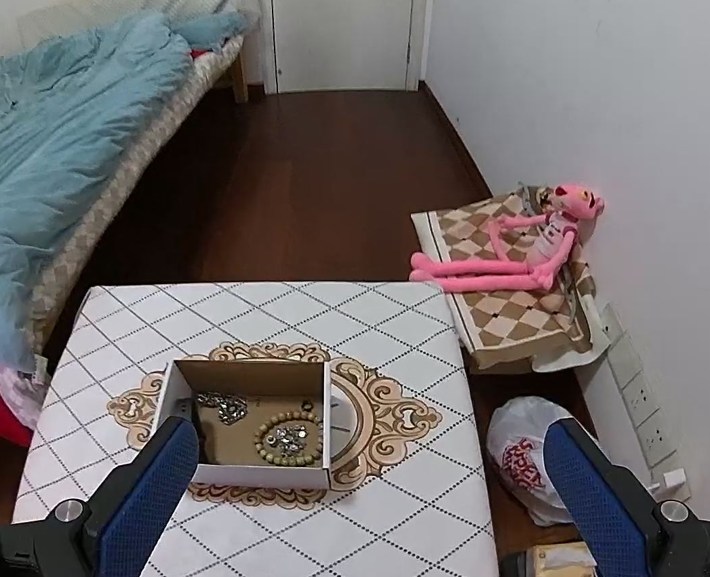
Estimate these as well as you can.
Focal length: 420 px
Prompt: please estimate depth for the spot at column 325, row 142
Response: 1.876 metres

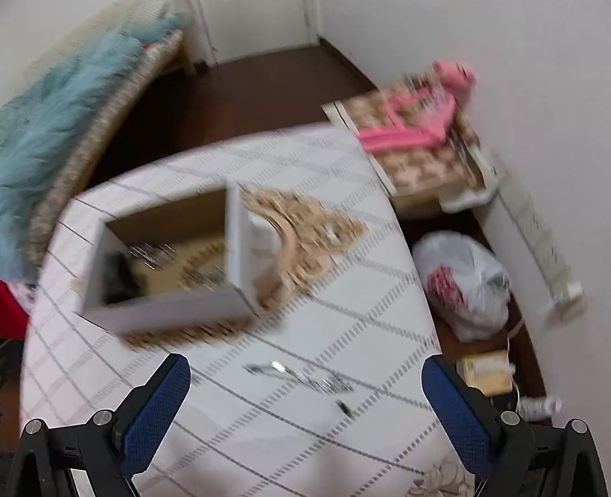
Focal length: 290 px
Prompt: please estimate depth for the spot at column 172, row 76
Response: 1.897 metres

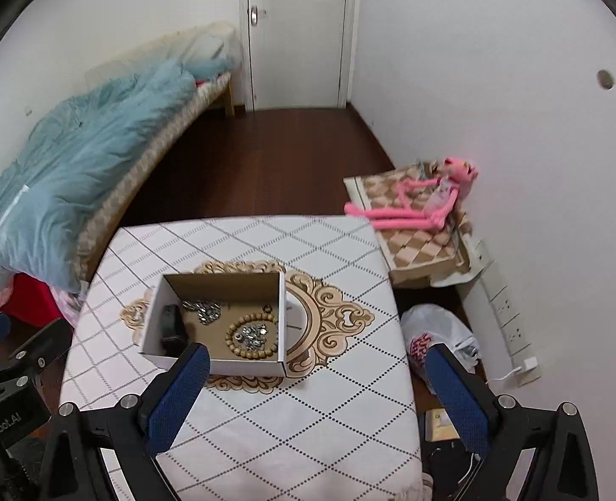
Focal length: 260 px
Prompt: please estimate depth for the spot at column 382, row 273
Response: 0.415 metres

